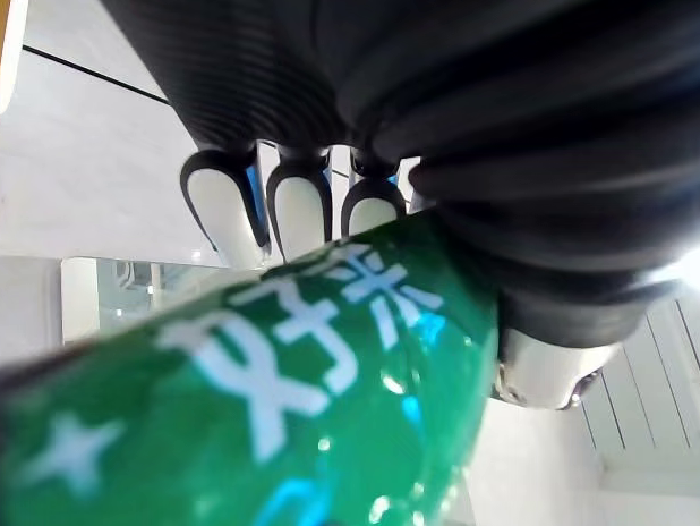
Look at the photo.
How far does the camera sit from the point at (578, 320)? A rough figure will do.

Approximately 66mm.

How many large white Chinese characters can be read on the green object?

Two large white characters can be read on it.

Work out how far the green tube at (267, 424) is from the camera's viewpoint. A rough figure will do.

Approximately 46mm.

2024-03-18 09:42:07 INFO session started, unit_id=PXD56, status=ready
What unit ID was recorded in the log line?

PXD56

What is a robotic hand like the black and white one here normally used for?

It is normally used for gripping and handling objects.

Give me the direct distance from the point at (327, 102) to the green tube at (267, 424). A rough figure will do.

Approximately 60mm.

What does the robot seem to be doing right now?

Holding a shiny green package

farther from camera: the point at (225, 417) or the point at (452, 336)?

The point at (452, 336).

